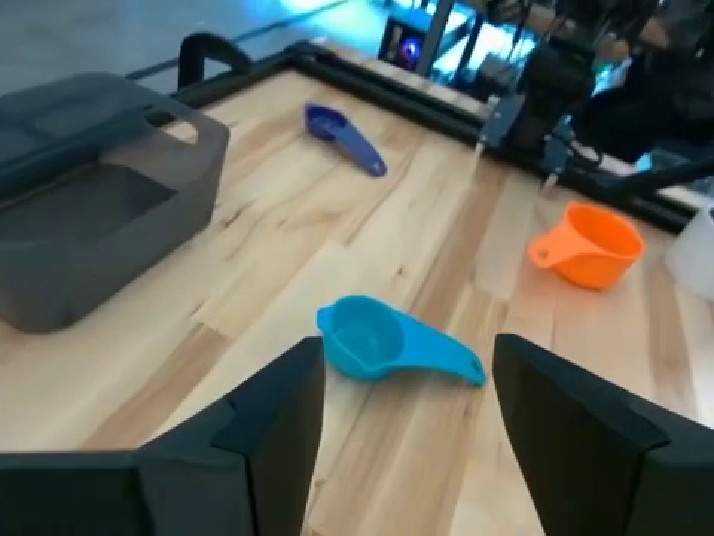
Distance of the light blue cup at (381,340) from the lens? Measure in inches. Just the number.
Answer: 14.1
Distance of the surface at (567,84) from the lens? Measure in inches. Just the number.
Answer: 23.3
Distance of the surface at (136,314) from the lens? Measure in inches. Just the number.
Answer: 13.1
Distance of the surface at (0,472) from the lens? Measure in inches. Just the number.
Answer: 1.4
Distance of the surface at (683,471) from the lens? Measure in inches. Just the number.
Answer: 2.0
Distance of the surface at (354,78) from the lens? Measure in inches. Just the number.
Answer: 30.1
